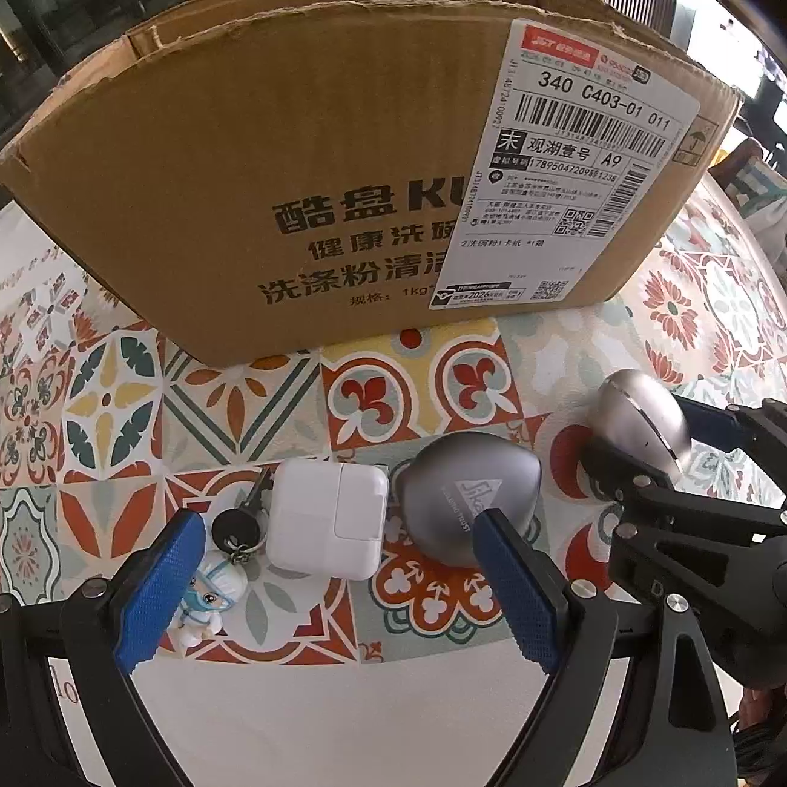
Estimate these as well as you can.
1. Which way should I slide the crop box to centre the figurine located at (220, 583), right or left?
left
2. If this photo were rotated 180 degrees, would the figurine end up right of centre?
yes
